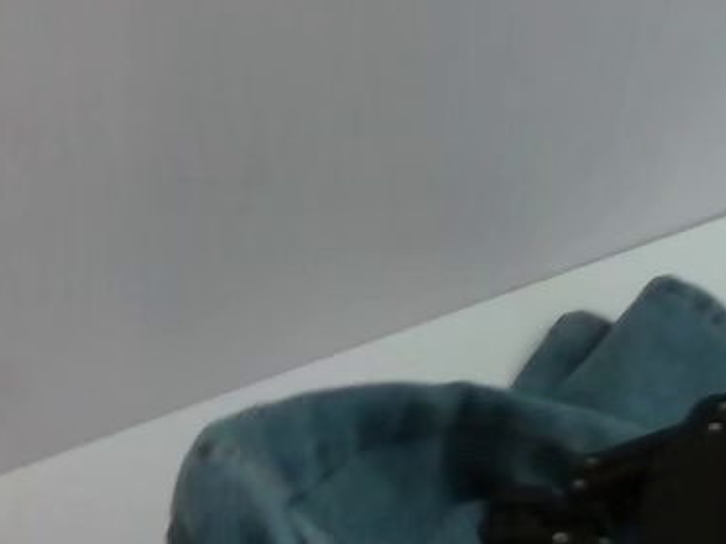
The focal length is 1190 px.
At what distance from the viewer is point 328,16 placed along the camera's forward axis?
44.3 cm

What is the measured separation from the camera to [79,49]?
0.392 metres

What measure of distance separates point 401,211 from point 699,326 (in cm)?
15.3

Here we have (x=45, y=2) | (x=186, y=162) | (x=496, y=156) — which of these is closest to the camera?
(x=45, y=2)

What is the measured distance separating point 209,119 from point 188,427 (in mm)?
150

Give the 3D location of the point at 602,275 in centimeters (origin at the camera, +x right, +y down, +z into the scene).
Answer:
(12.4, 0.2, 63.1)

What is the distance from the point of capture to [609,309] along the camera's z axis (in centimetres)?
60.8

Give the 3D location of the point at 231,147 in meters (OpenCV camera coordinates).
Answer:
(-0.051, -0.048, 0.454)

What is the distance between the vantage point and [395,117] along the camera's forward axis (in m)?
0.493

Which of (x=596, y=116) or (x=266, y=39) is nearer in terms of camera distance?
(x=266, y=39)

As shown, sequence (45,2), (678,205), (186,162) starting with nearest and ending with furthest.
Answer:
1. (45,2)
2. (186,162)
3. (678,205)

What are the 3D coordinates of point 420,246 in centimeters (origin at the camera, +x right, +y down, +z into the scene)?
(2.7, -1.2, 55.1)

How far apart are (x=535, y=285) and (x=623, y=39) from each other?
0.138 meters

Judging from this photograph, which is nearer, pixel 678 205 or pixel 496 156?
pixel 496 156

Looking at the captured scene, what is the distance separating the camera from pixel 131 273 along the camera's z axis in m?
0.463

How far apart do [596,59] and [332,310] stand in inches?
6.46

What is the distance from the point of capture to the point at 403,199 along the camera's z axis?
0.526 metres

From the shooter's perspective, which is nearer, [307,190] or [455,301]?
[307,190]

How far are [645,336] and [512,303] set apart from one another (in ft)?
0.233

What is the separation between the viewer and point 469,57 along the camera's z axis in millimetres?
496

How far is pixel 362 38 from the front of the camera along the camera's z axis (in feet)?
1.502

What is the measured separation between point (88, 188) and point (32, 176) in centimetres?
2.3

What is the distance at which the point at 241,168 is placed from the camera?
0.463 meters
